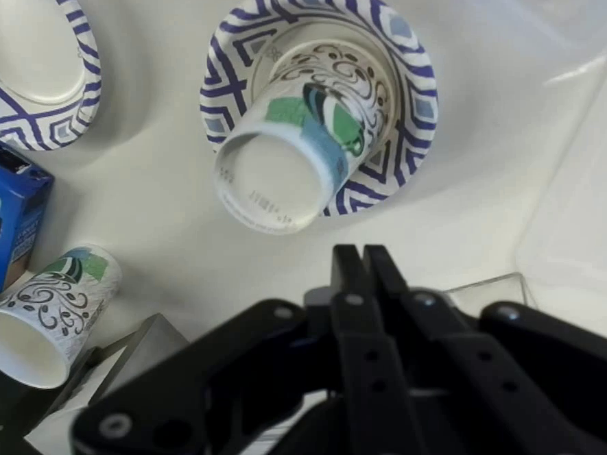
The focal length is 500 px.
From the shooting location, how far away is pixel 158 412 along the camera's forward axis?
86 millimetres

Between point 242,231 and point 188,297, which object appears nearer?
point 242,231

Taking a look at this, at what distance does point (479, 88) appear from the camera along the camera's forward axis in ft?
1.06

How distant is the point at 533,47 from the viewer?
0.30 meters

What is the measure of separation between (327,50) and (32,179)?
0.28m

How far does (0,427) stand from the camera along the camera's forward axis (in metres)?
0.56

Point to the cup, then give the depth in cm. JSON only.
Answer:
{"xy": [330, 111], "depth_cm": 25.1}

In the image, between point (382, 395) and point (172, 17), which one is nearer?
point (382, 395)

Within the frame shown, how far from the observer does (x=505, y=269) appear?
0.39m

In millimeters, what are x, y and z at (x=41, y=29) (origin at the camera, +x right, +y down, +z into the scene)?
(-195, -148, 361)

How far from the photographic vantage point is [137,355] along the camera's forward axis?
1.516 feet

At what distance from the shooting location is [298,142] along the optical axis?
234 mm

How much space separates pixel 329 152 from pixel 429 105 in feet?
0.28

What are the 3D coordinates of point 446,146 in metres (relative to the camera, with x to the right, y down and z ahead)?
(0.095, -0.055, 0.346)

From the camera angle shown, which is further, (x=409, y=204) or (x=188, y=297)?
(x=188, y=297)

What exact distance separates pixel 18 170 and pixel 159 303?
0.18 meters

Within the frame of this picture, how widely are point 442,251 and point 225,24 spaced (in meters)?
0.23

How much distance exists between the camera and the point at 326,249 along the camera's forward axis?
0.42 m
